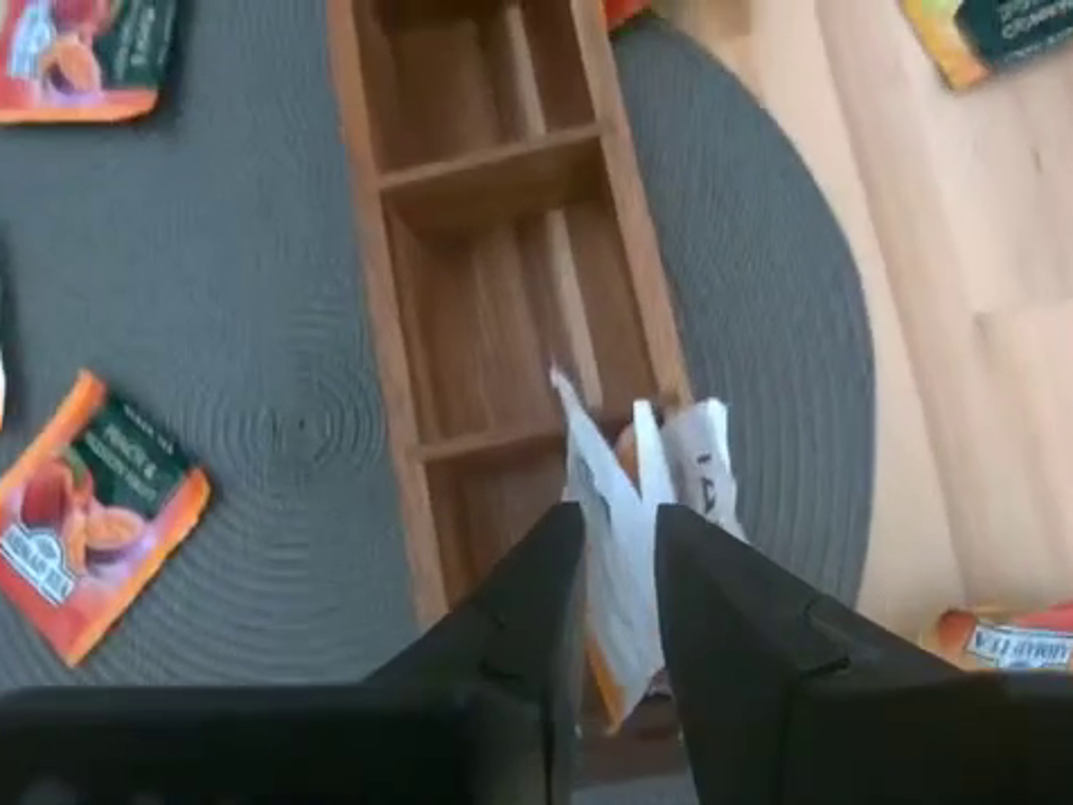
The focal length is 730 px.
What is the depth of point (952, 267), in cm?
23.0
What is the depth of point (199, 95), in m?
0.27
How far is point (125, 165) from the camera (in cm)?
26.7
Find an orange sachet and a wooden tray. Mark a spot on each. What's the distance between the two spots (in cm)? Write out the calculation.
Orange sachet: pixel (73, 531), depth ≈ 24.2 cm
Wooden tray: pixel (503, 222), depth ≈ 23.6 cm
Gap across the image ≈ 17.6 cm
Depth gap = 24.2 - 23.6 = 0.6 cm
Straight-line distance = sqrt(gap across the image^2 + depth gap^2) = sqrt(17.6^2 + 0.6^2) = 17.6 cm
